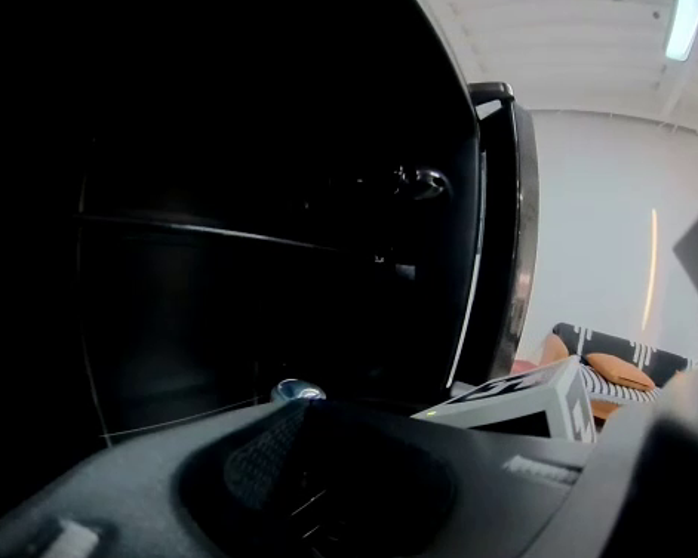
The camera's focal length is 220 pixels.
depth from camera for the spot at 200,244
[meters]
about 0.287 m
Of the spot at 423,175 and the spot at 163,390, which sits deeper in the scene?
the spot at 163,390
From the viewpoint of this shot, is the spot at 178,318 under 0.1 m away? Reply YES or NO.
NO
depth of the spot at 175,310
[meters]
about 0.266 m
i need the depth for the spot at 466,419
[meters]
about 0.078 m
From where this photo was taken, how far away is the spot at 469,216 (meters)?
about 0.192 m
